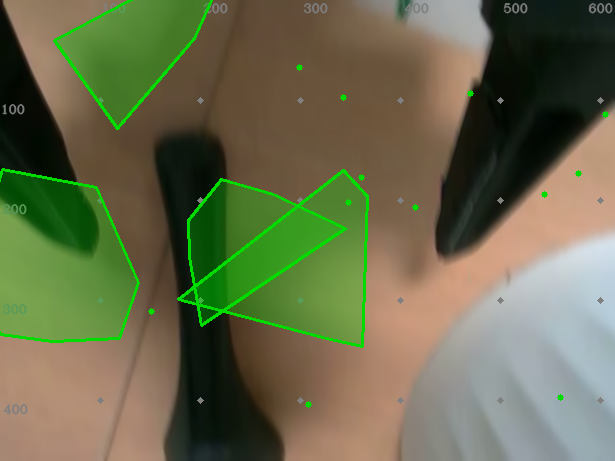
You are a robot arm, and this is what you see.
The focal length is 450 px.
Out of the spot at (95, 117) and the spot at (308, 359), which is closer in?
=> The spot at (95, 117)
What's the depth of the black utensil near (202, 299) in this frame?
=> Around 15.9 cm
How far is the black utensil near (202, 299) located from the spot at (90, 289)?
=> Around 4.9 cm
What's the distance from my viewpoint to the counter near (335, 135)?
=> Around 15.0 cm
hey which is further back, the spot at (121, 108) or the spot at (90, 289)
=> The spot at (90, 289)
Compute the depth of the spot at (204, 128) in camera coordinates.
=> Around 14.9 cm
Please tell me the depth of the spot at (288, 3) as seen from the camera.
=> Around 13.6 cm
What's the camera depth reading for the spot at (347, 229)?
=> Around 16.2 cm
